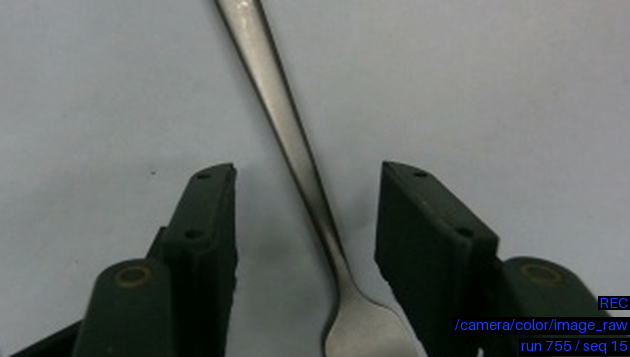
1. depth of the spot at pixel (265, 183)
That's 11.7 centimetres.
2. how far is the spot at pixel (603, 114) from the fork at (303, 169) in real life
I'd say 8.5 centimetres.
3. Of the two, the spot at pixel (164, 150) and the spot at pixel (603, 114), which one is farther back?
The more distant is the spot at pixel (603, 114).
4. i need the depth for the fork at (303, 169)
Estimated at 11.7 centimetres.
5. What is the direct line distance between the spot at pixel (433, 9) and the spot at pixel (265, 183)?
Roughly 6.4 centimetres in a straight line.
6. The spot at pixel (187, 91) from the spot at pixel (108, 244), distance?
My estimate is 4.4 centimetres.
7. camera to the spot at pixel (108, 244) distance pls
11.0 centimetres, roughly.
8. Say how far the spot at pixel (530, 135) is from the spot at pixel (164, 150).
I get 9.8 centimetres.
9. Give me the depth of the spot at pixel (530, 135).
I'd estimate 12.9 centimetres.
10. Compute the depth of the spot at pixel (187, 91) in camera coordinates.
11.2 centimetres.
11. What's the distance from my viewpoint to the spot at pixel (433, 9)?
Approximately 12.3 centimetres.
